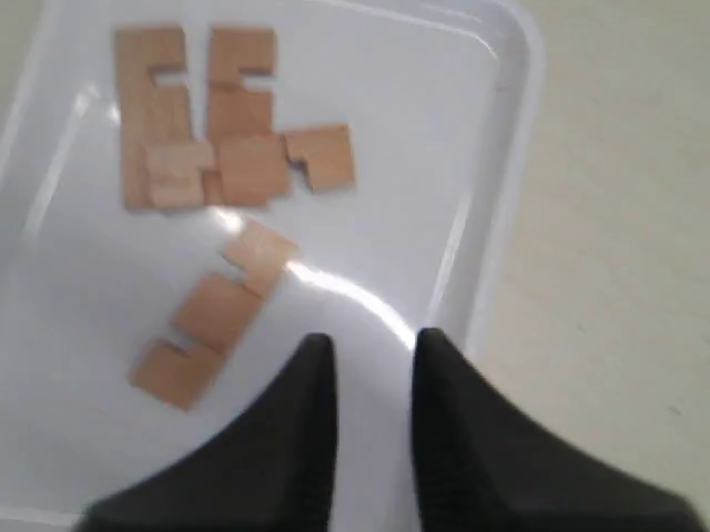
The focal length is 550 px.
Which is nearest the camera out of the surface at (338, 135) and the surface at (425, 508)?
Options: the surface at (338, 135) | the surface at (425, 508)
the surface at (425, 508)
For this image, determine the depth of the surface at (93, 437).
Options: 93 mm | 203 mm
203 mm
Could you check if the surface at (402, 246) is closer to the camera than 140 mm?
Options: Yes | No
No
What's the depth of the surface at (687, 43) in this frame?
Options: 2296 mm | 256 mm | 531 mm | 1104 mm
256 mm
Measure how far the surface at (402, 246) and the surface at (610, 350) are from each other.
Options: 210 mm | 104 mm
104 mm
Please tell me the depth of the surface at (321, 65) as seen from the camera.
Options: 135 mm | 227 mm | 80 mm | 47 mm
227 mm
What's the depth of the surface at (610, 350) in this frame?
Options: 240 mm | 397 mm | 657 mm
240 mm
